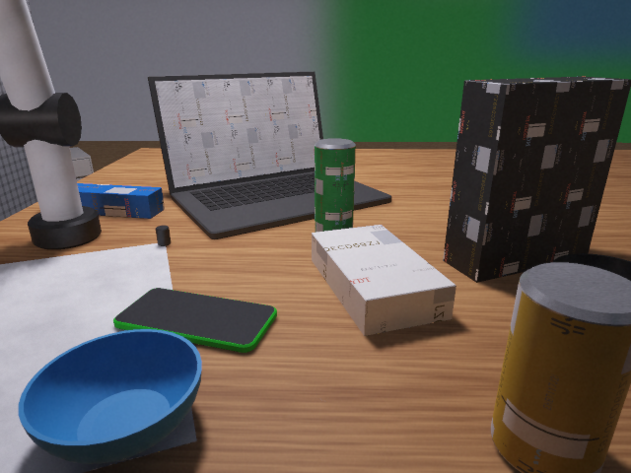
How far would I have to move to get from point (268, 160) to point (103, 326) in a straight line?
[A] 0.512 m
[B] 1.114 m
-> A
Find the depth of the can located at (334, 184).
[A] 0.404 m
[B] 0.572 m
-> B
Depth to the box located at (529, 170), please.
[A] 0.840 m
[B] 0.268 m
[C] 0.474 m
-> C
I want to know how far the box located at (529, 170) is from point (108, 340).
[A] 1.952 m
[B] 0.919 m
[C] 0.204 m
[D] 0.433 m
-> D
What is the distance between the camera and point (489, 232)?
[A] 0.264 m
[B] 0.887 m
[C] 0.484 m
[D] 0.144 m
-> C
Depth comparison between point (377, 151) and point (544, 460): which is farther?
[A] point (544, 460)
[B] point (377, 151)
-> B
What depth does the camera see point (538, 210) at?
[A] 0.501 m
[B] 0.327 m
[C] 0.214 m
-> A
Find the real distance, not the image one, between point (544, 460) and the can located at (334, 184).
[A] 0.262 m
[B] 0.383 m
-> B
